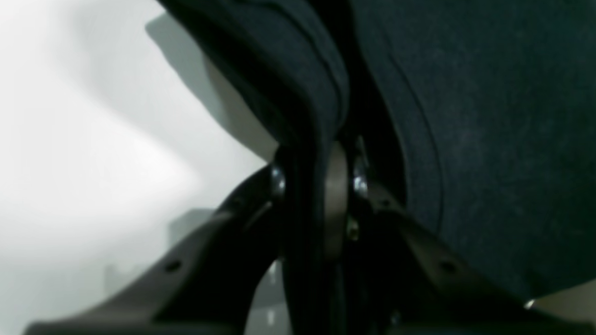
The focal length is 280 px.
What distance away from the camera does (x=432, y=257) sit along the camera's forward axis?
0.196ft

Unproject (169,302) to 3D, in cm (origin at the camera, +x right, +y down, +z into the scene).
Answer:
(-2.3, 2.4, 5.1)

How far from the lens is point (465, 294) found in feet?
0.167

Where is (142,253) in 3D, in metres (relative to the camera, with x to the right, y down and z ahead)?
(-0.067, 0.038, 0.125)

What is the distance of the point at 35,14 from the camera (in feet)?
0.348

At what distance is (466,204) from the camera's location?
14.2cm

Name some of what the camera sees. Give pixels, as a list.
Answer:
- T-shirt (492, 130)

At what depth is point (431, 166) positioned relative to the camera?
13.8 cm

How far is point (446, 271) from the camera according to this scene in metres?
0.056

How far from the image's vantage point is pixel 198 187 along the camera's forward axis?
126 mm

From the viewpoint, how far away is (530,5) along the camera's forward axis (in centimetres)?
14.2
